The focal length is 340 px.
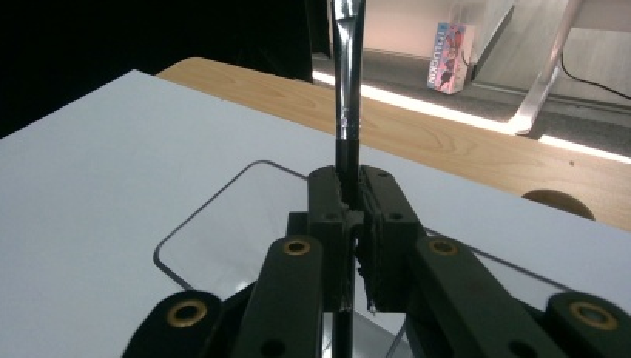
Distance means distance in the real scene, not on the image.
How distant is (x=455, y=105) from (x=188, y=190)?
1386 millimetres

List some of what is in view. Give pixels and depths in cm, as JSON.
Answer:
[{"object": "brush", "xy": [347, 81], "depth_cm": 9.2}]

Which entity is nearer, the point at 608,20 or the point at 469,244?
the point at 469,244

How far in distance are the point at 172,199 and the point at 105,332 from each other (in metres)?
0.112

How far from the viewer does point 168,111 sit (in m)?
0.393

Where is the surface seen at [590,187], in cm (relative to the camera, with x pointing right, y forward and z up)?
(21.9, 26.5, -0.7)

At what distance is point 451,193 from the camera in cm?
25.4

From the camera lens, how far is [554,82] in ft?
4.777

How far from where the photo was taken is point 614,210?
0.809ft

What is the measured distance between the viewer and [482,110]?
4.561ft

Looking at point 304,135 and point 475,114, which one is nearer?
point 304,135

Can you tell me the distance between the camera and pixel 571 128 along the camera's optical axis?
1.249m

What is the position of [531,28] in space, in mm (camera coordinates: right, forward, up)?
(1186, 1830, 827)

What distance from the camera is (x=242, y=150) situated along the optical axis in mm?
325

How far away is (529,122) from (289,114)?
1215 mm

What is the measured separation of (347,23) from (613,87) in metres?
1.823

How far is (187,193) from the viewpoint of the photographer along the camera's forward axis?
291 millimetres

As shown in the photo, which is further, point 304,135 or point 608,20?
point 608,20
